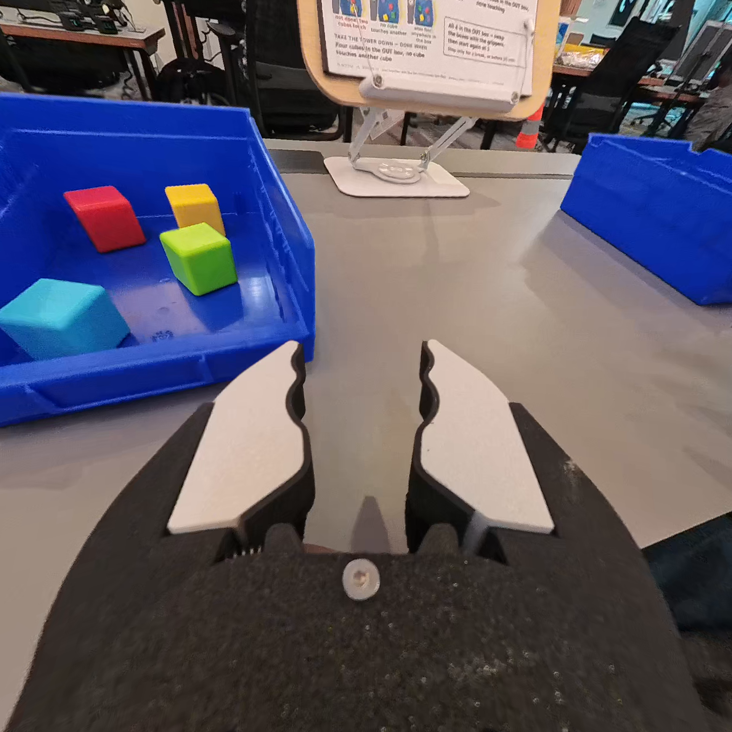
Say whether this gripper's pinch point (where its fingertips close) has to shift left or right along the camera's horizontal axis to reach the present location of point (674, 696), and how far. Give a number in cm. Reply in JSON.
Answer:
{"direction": "right", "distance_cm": 4.2}

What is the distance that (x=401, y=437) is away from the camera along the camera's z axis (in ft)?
0.679

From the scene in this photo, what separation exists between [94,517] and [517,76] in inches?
24.31

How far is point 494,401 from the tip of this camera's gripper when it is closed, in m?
0.068

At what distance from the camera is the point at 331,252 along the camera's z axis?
349 millimetres

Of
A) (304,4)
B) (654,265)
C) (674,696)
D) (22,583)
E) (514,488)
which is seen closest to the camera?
(674,696)

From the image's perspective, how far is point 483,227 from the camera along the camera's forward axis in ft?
1.438

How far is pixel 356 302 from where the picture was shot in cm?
29.6

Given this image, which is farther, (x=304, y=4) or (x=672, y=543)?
(x=304, y=4)

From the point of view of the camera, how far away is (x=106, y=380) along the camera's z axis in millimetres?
161

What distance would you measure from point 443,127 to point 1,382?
16.357 feet

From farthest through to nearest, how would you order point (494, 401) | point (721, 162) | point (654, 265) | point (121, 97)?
point (121, 97) → point (721, 162) → point (654, 265) → point (494, 401)

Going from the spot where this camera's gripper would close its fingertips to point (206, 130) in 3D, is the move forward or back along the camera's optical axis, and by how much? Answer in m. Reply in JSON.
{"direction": "forward", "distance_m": 0.176}

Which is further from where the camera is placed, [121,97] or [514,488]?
[121,97]

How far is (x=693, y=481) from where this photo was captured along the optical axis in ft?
0.687

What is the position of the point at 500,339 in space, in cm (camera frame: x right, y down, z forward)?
(12.4, -2.4, 28.3)

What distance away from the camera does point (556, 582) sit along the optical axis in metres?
0.052

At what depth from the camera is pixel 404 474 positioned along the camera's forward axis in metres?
0.190

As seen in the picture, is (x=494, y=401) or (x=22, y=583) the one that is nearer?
(x=494, y=401)

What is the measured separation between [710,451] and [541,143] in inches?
154.13

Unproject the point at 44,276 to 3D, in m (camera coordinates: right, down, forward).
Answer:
(-0.274, -0.076, 0.261)

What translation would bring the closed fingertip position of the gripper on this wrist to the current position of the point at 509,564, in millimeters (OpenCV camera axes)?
(27, 45, -89)

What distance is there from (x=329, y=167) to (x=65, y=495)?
54.3cm

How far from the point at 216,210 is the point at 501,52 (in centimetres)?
40.8

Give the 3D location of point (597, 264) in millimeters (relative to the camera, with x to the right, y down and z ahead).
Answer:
(306, -135, 406)

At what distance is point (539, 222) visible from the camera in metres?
0.473

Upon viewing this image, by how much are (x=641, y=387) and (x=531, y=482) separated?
0.278 meters
